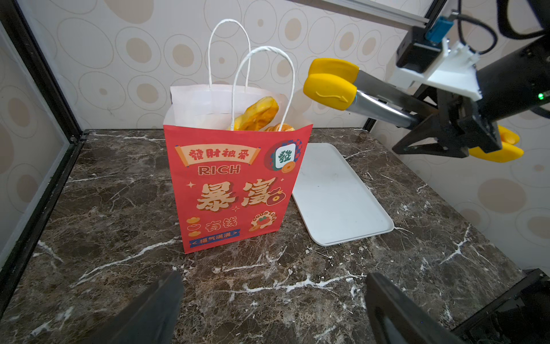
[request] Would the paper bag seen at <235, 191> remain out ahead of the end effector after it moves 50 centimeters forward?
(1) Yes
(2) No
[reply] (2)
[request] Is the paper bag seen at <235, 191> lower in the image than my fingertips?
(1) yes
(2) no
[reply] (2)
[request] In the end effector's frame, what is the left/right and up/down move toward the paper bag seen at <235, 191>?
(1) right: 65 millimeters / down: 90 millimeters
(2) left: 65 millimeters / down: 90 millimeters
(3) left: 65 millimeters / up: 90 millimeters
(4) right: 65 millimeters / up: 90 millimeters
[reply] (2)
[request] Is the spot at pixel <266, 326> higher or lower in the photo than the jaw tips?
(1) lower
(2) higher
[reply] (1)
